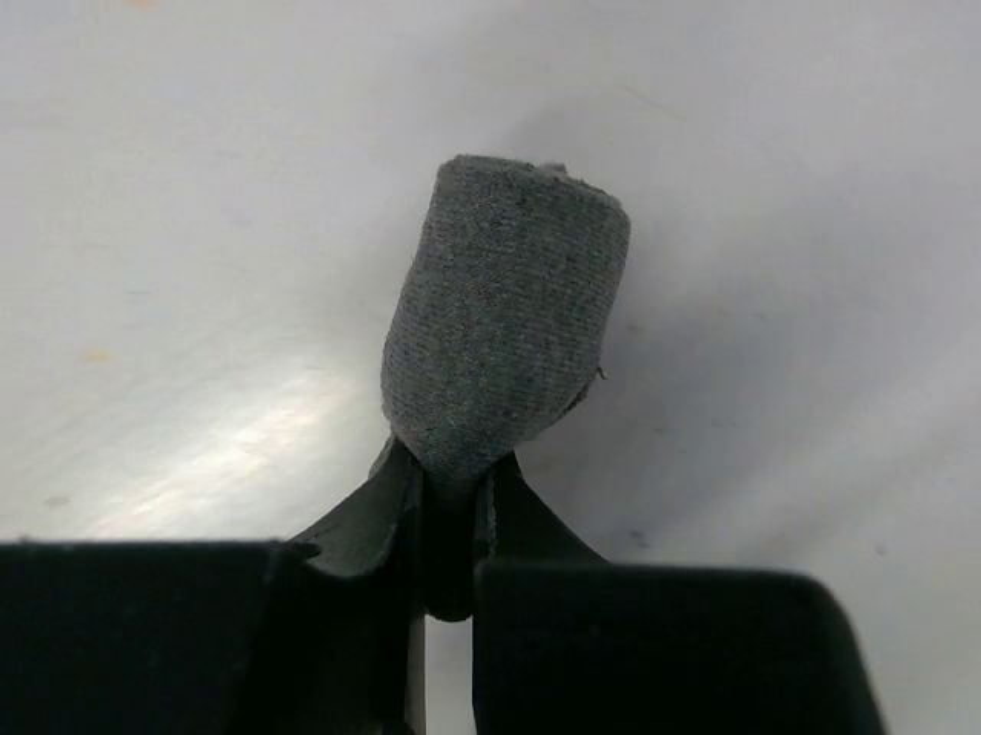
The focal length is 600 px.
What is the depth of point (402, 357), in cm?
11.6
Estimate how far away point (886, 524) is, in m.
0.184
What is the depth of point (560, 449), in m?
0.181
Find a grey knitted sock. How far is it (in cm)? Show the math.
Pixel: (495, 336)
Edge pixels: (400, 295), (597, 357)
Size in the image = √((597 − 400)² + (357 − 295)²) = 207 px
Real size ≈ 4.1 cm
Distance from the camera = focal length × real size / size in the image = 600 × 4.1 / 207 = 11.9 cm
